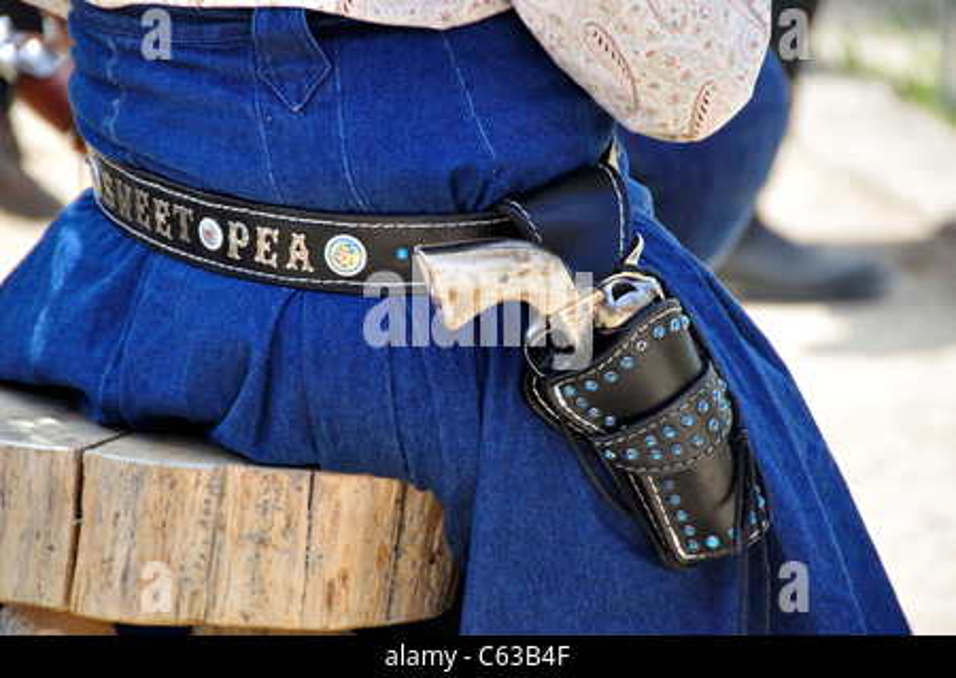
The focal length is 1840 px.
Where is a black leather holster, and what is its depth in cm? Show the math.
Location: (653, 415)
Edges: (542, 194), (725, 555)
Apparent size = √((725 - 542)² + (555 - 194)²) = 405 px
True size ≈ 28.1 cm
Distance from the camera = focal length × true size / apparent size = 1840 × 28.1 / 405 = 127.7 cm
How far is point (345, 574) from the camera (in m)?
1.307
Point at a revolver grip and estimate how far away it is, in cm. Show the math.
Location: (504, 283)
Edges: (417, 262), (598, 300)
Apparent size = √((598 - 417)² + (300 - 262)²) = 185 px
True size ≈ 12.5 cm
Distance from the camera = focal length × true size / apparent size = 1840 × 12.5 / 185 = 124.3 cm
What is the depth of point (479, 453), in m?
1.278
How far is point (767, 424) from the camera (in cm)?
136.4
